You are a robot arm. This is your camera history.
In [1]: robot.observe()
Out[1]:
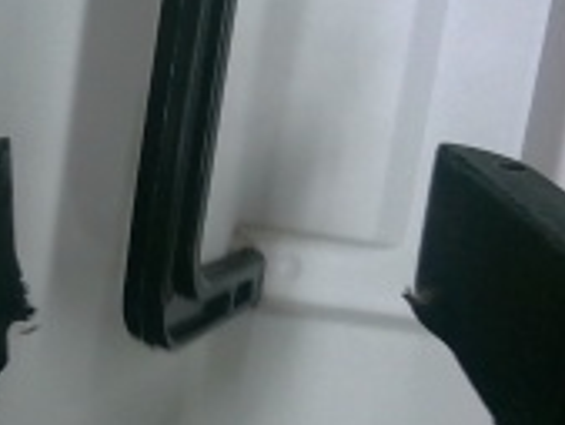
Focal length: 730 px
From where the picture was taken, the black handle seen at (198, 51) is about 0.089 m away.
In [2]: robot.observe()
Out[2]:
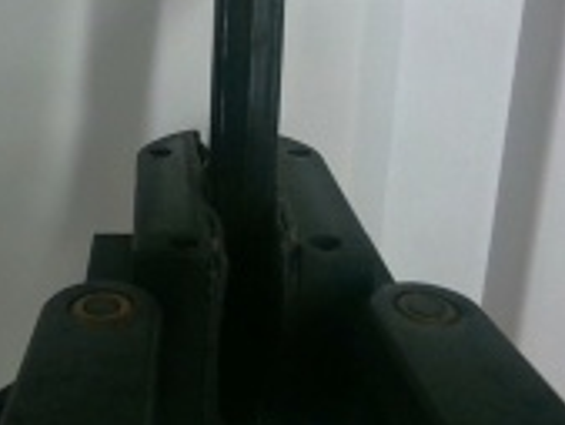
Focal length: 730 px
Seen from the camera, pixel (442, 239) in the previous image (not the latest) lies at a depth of 0.103 m.
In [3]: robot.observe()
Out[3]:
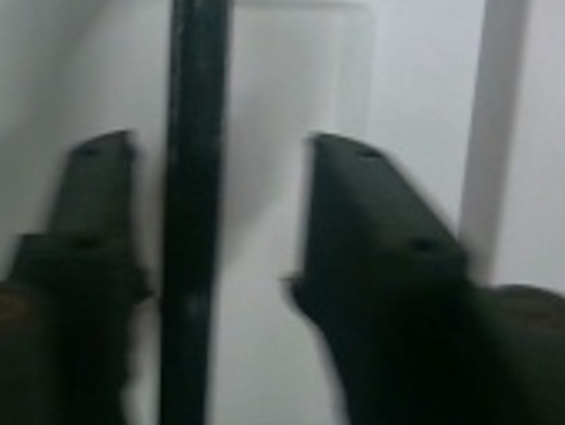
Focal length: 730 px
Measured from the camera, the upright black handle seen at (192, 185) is 0.091 m away.
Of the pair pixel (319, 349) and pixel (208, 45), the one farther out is pixel (319, 349).
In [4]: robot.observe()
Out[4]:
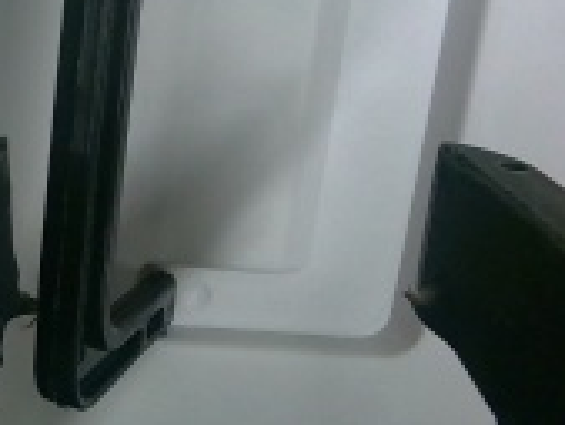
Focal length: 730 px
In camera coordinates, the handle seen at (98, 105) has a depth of 0.094 m.
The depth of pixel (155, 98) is 0.138 m.
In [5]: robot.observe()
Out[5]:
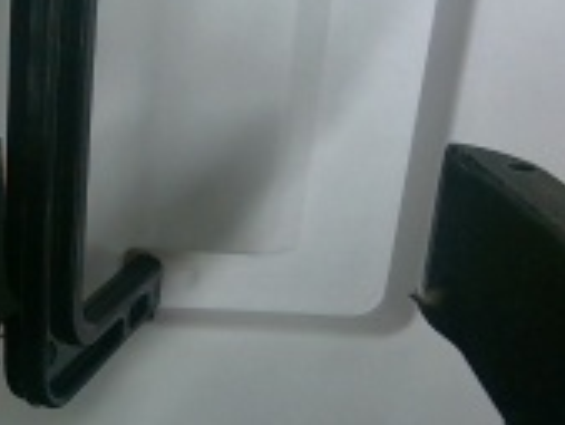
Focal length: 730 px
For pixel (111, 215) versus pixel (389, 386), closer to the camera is pixel (111, 215).
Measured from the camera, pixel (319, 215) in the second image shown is 0.089 m away.
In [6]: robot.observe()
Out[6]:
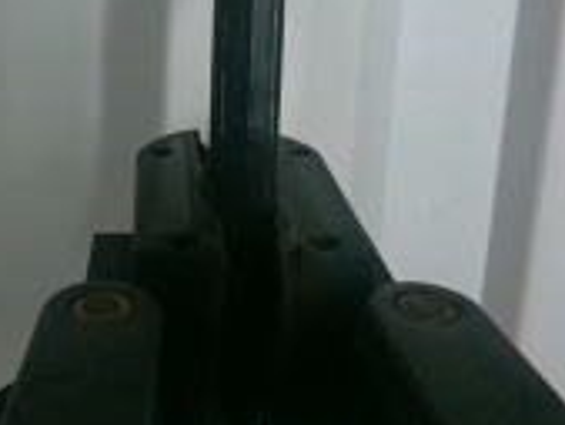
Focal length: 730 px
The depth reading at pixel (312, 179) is 0.101 m.
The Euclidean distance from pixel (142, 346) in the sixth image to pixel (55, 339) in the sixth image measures 0.008 m.
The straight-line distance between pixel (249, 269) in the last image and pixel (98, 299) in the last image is 0.020 m.
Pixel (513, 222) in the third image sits 0.148 m from the camera.
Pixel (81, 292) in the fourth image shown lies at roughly 0.100 m from the camera.
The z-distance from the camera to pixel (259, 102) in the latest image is 0.085 m.
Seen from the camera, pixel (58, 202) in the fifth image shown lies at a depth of 0.086 m.
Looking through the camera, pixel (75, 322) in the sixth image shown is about 0.071 m away.
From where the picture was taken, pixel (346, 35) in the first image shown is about 0.142 m away.
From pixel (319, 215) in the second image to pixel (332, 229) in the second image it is 0.003 m.
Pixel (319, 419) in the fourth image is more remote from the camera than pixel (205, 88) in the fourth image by 0.022 m.
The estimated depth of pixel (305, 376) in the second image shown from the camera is 0.083 m.
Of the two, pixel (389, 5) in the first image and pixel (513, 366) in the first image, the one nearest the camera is pixel (513, 366) in the first image.
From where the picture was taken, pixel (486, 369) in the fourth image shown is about 0.095 m away.
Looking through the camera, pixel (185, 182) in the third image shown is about 0.091 m away.
